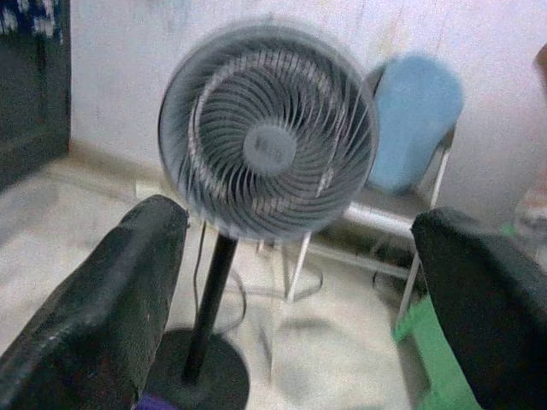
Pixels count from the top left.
The camera is separated from point (32,45) by 102.7 centimetres.
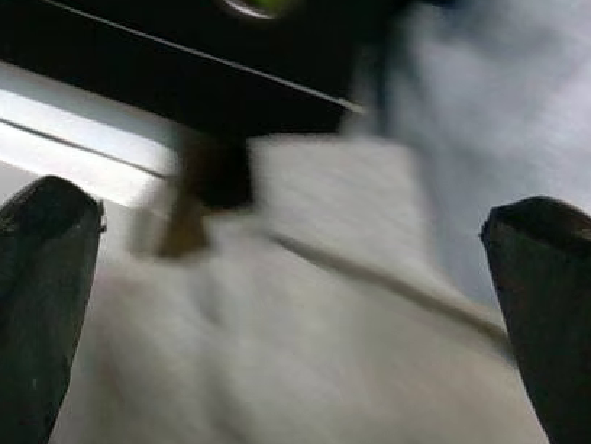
The camera is separated from point (186,18) by 20.8 centimetres.
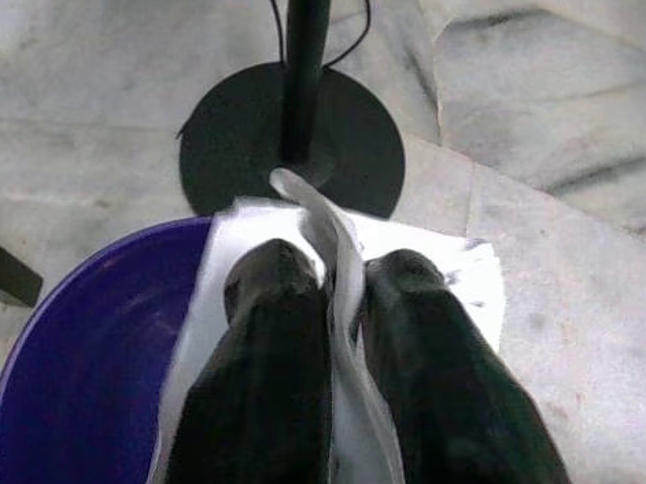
The camera is separated from point (364,428) by 7.8 centimetres.
